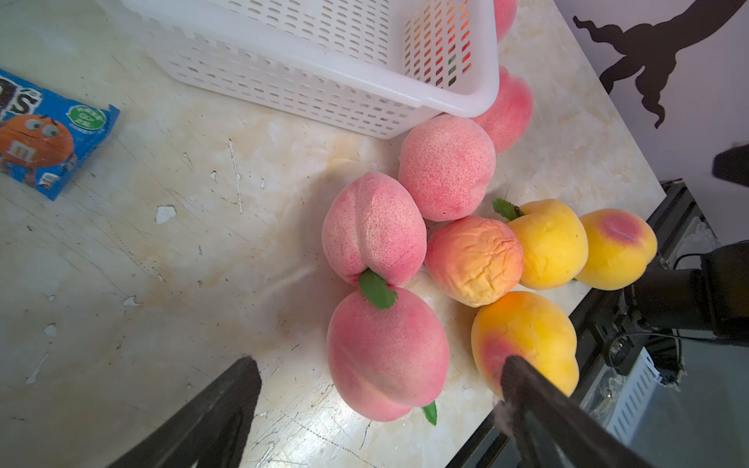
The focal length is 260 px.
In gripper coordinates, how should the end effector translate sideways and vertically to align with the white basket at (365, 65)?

Left: 6 mm and up: 96 mm.

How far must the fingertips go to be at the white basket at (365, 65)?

139 mm.

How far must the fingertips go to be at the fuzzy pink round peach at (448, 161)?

142 mm.

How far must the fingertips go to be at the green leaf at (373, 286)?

63 mm.

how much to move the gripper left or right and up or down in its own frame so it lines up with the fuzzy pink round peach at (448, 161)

Right: 52 mm and up: 41 mm.

